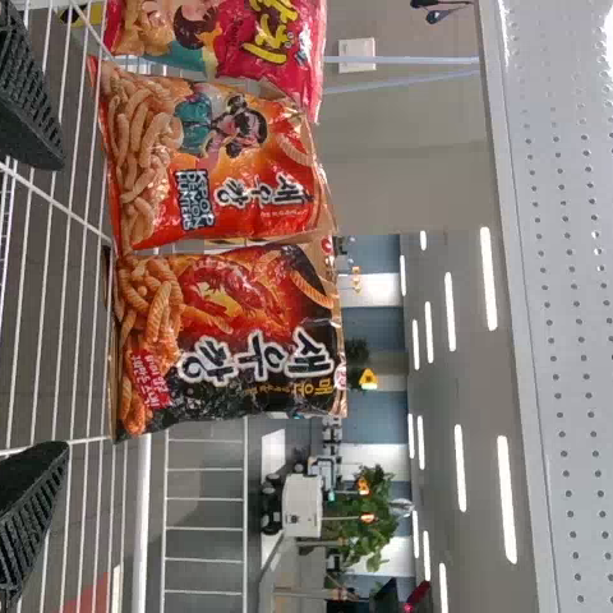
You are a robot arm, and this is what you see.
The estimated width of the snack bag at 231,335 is 0.194 metres.
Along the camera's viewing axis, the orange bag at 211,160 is 0.443 metres out.
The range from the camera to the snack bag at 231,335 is 0.424 metres.
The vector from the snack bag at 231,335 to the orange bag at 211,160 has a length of 0.155 metres.
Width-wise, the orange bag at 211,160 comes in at 0.187 metres.
